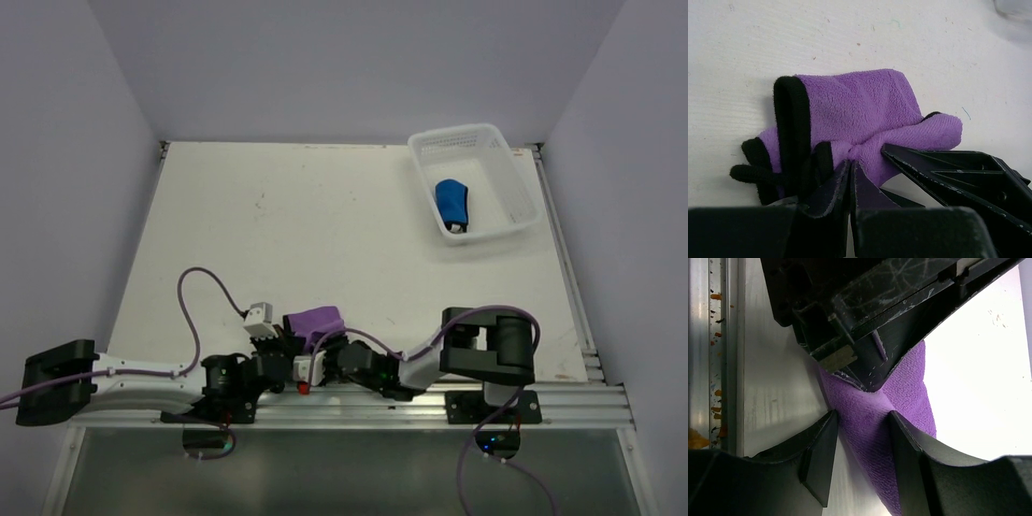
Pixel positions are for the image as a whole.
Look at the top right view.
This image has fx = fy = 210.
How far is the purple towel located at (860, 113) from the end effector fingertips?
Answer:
3.9 cm
